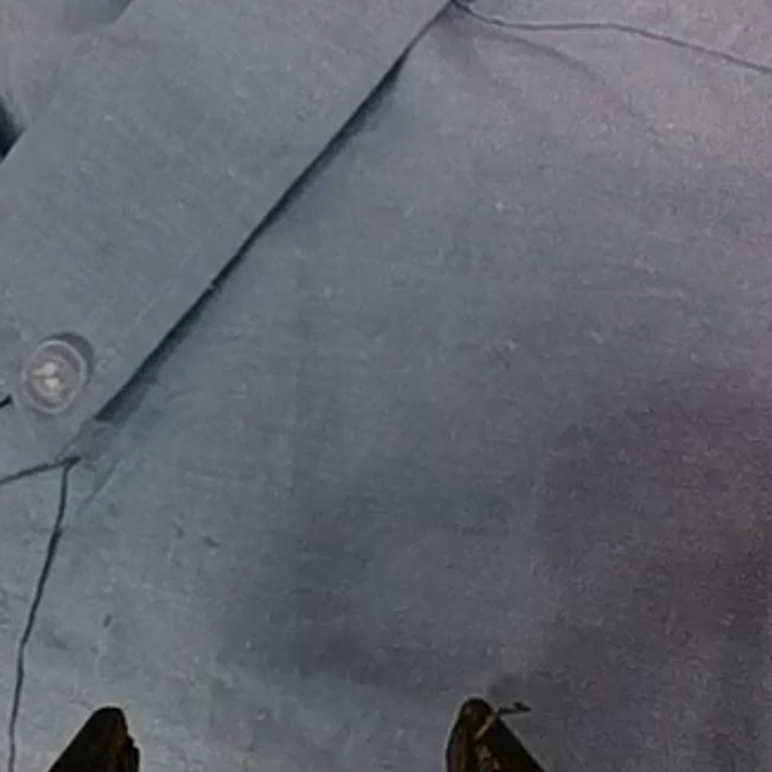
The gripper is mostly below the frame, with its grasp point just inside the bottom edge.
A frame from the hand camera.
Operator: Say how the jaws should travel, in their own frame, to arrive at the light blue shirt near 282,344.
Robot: Left 1 millimeter, up 36 millimeters and forward 42 millimeters
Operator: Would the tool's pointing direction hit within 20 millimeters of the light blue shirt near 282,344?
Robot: No
